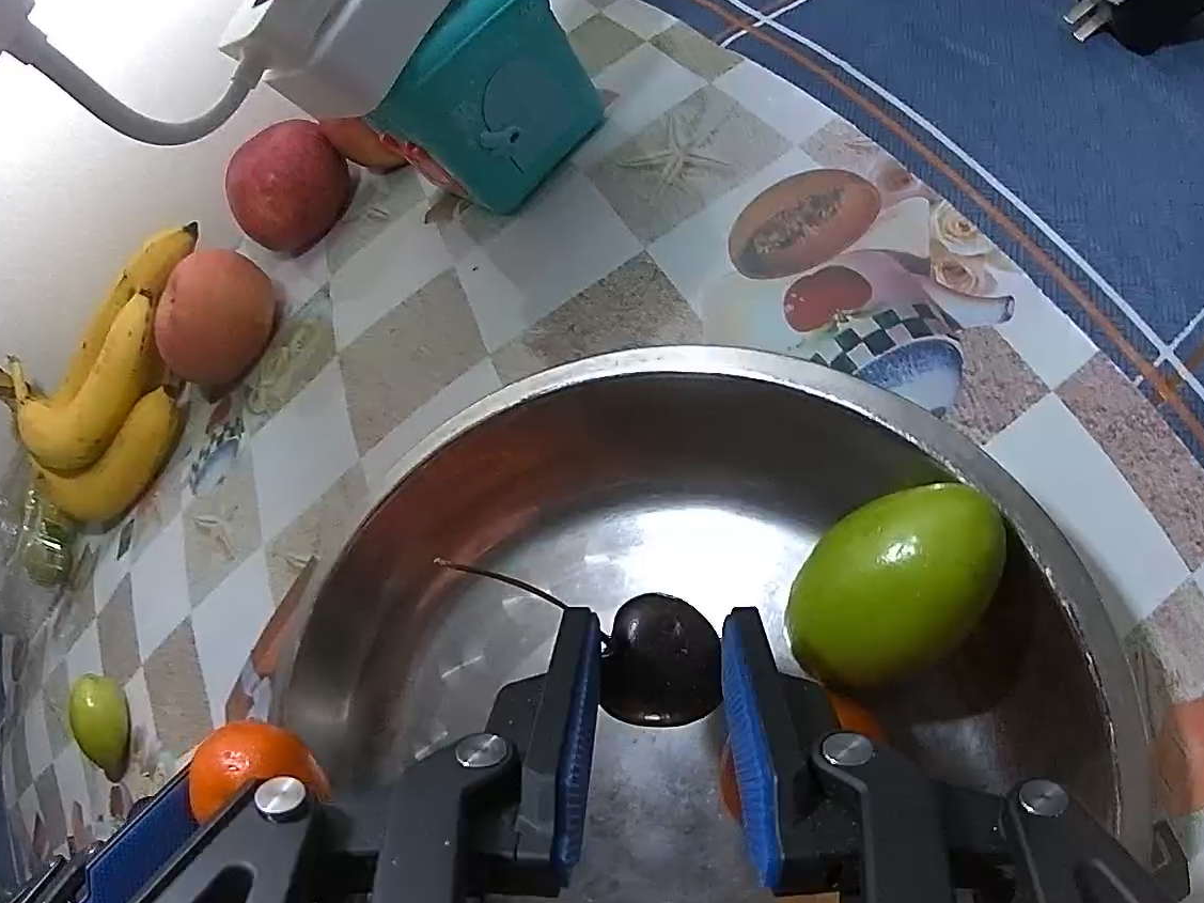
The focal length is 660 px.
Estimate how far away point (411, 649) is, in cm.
19.4
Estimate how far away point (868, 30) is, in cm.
22.5
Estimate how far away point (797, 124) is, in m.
0.216
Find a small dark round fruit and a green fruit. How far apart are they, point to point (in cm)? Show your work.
Small dark round fruit: pixel (665, 648), depth ≈ 12.5 cm
Green fruit: pixel (896, 585), depth ≈ 11.4 cm
Offset across the image ≈ 4.5 cm
Depth offset = 12.5 − 11.4 = 1.1 cm
Straight-line distance = √(offset across the image² + depth offset²) = √(4.5² + 1.1²) = 4.6 cm
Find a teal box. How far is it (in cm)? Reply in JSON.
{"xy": [498, 97], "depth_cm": 21.5}
